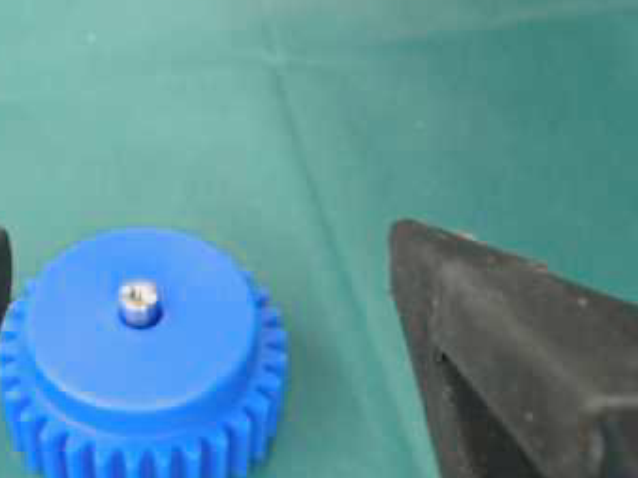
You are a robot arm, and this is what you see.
Relative to the camera, the pin at 138,294 sits at a depth of 373 mm.
Going straight from the gear at 142,369 to the spot at pixel 535,121 covers 211 mm.
A string stretched from the pin at 138,294 to the spot at pixel 328,59 would measure 176 mm.
The distance from the spot at pixel 34,247 to the spot at pixel 149,209 is 45 mm.
Compared with the spot at pixel 569,322, the spot at pixel 149,209 is farther from the lens by 340 mm.
